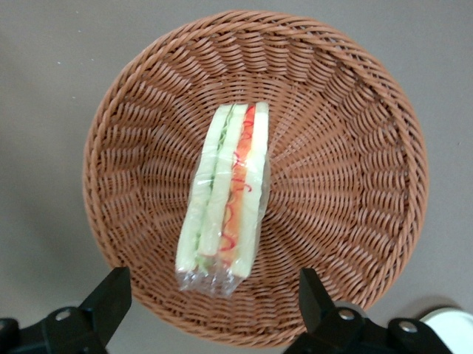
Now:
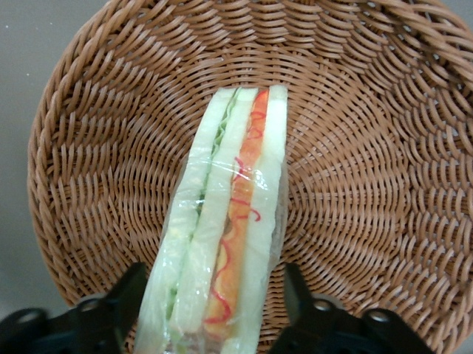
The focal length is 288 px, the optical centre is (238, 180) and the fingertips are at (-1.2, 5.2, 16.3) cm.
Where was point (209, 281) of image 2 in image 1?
[221, 228]
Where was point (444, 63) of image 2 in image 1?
[369, 86]
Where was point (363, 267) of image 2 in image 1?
[331, 234]
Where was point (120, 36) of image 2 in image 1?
[151, 71]
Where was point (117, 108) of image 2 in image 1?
[145, 121]
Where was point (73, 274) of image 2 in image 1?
[114, 245]
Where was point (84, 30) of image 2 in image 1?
[127, 68]
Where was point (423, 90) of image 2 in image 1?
[361, 103]
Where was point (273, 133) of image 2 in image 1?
[258, 135]
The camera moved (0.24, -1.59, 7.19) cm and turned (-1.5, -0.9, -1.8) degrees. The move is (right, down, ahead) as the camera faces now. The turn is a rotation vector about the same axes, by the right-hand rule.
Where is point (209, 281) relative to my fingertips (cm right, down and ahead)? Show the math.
Same point in image 1: (221, 228)
Lens distortion: small
Corrected for the turn = (221, 228) rotated by (1.5, 0.9, 1.8) degrees = (224, 220)
Shift in y = 220 - 281 = -61 px
Pixels from centre = 220 - 180 = 40 px
Depth = (focal length * move down - pixels from centre * move ahead) / shift = (288 * (-1.59) - 40 * 7.19) / (-61) = (-457.92 - 287.6) / (-61) = -745.52 / (-61) = 12.2 cm
Right of the camera = (x - centre x) * depth / focal length = (209 - 238) * 12.2 / 288 = -1.2 cm
Down from the camera = (y - centre y) * depth / focal length = (281 - 180) * 12.2 / 288 = 4.3 cm
From the fingertips = (right, down, depth) - fingertips = (-1.2, 4.3, 12.2) - (-1.2, 5.2, 16.3) = (0.0, -0.9, -4.1) cm
Would closing now pinch that exact spot? maybe
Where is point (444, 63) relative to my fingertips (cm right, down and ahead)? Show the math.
Same point in image 1: (369, 86)
Lens distortion: small
Corrected for the turn = (369, 86) rotated by (1.5, 0.9, 1.8) degrees = (379, 81)
Shift in x = 379 - 444 = -65 px
Pixels from centre = 379 - 238 = 141 px
Depth = (focal length * move right - pixels from centre * move ahead) / shift = (288 * 0.24 - 141 * 7.19) / (-65) = (69.12 - 1013.79) / (-65) = -944.67 / (-65) = 14.5 cm
Right of the camera ~ 10.5 cm
Down from the camera ~ -6.0 cm
From the fingertips = (right, down, depth) - fingertips = (10.5, -6.0, 14.5) - (-1.2, 5.2, 16.3) = (11.7, -11.2, -1.8) cm
Would closing now pinch that exact spot? no
